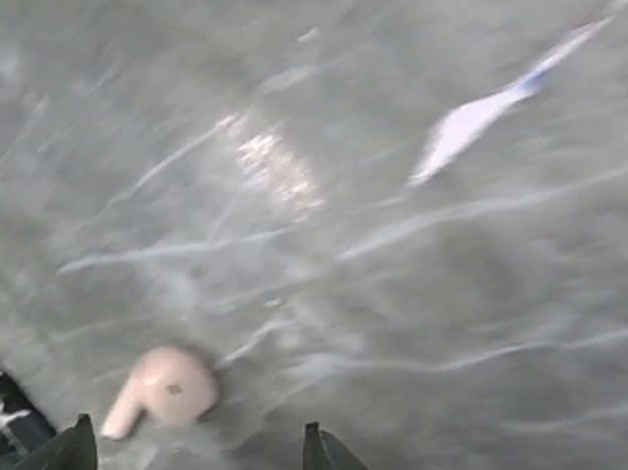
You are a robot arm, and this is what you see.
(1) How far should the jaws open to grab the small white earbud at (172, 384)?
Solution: 16 mm
